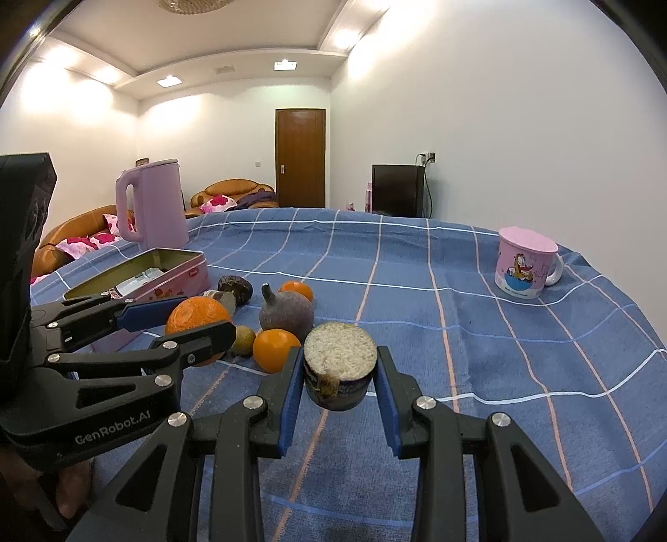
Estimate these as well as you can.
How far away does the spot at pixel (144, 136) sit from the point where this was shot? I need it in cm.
297.4 centimetres

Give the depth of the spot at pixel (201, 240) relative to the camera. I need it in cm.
53.7 centimetres

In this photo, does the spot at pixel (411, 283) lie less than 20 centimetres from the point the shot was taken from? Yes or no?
no

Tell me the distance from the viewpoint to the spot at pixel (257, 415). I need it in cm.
7.1 centimetres

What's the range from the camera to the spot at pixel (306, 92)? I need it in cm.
351.8 centimetres

